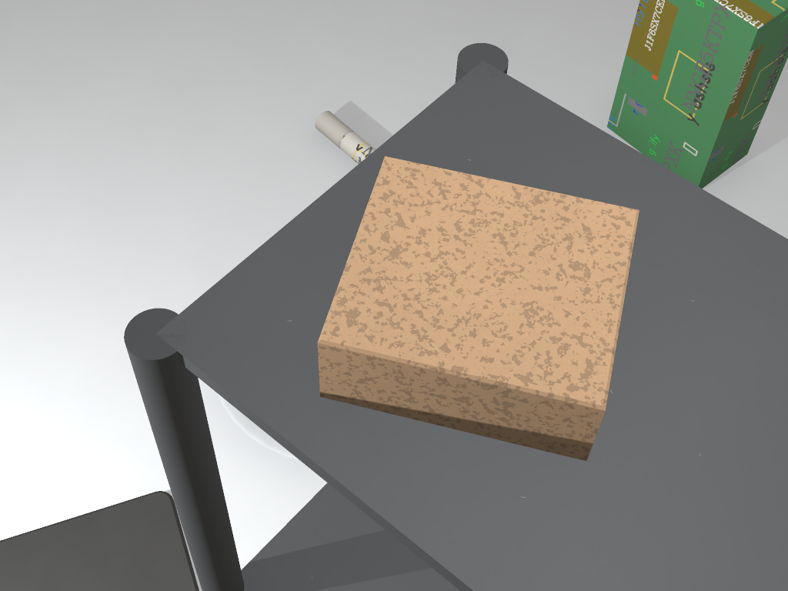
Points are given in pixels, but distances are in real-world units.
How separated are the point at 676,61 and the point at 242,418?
16.46 inches

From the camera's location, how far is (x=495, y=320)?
0.290 m

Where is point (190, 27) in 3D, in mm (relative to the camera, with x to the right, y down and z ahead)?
(-184, -242, 998)

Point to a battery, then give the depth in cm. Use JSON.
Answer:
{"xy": [343, 137], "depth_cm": 90.1}

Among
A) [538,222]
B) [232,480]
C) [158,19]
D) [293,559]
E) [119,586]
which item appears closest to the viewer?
[538,222]

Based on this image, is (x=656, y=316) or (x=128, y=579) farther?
(x=128, y=579)

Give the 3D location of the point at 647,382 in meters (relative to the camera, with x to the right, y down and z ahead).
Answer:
(0.072, 0.025, 0.314)

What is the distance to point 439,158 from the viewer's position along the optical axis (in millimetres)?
362

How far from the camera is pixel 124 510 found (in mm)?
711

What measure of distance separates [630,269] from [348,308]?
9.7cm

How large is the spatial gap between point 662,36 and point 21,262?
1.687 ft

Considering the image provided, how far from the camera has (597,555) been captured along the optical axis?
283 mm

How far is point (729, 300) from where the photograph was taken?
332 millimetres

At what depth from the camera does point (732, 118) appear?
840mm

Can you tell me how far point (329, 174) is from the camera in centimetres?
90.0

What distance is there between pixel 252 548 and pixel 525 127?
42.7cm

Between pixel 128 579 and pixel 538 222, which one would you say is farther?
pixel 128 579

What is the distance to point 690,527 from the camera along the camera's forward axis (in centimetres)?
28.9
